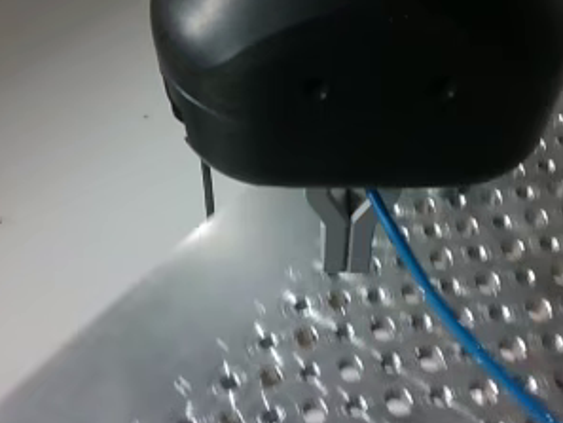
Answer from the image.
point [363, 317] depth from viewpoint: 21.2 cm.
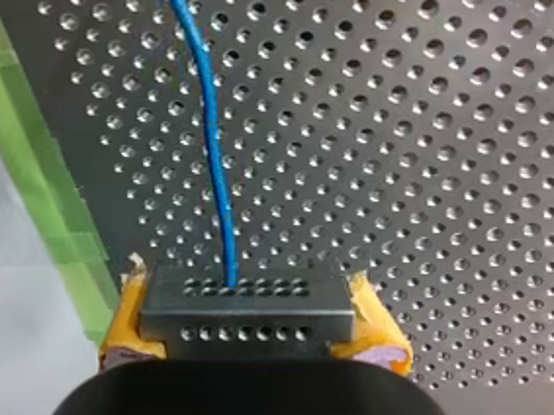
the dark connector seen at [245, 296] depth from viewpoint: 11.6 cm.
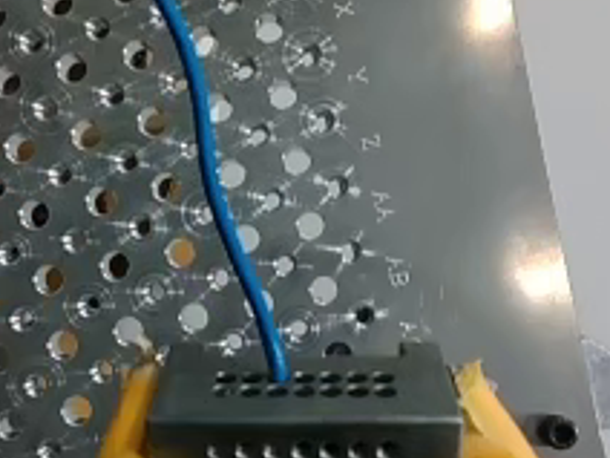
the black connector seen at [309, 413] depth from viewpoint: 10.8 cm.
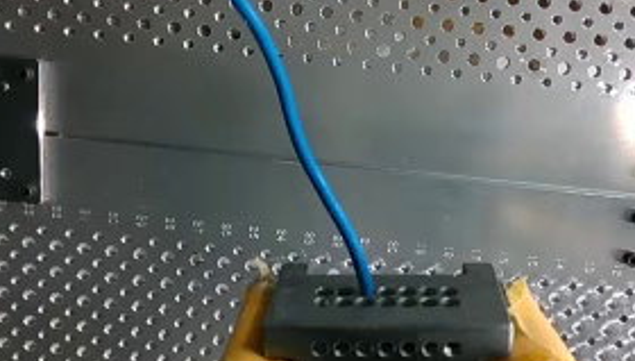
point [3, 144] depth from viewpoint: 49.2 cm.
